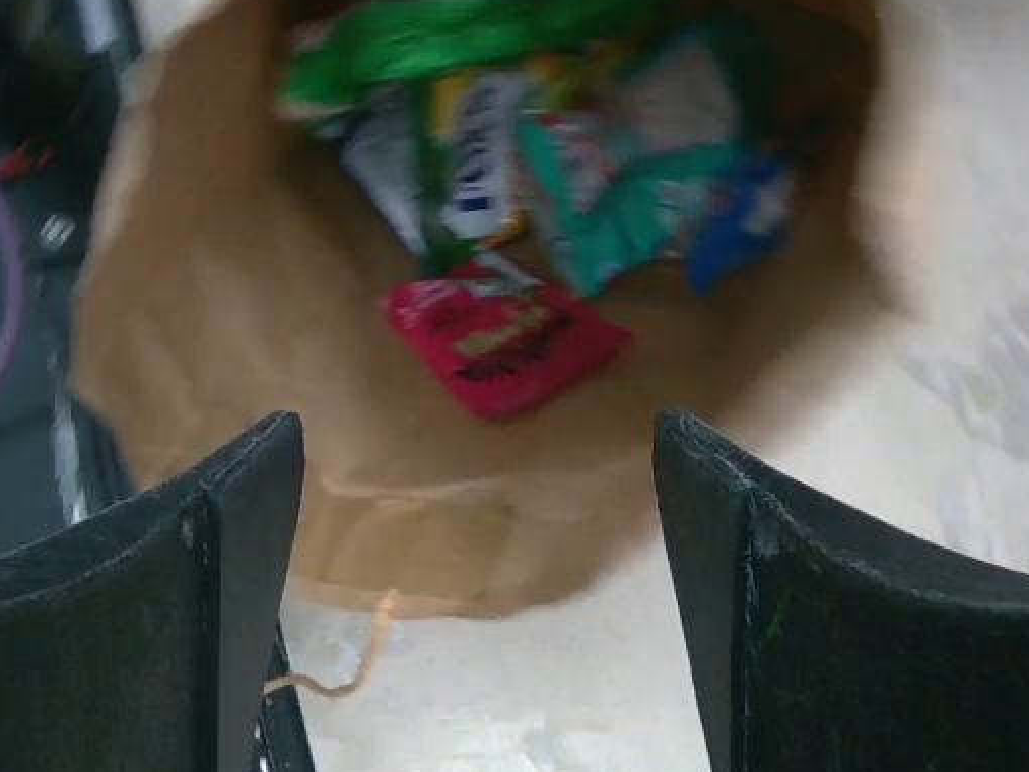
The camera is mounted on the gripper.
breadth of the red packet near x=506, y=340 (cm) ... 7.4
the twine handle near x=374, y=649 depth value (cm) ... 39.4
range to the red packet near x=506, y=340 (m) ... 0.382
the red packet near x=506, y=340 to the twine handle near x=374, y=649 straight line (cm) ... 16.6
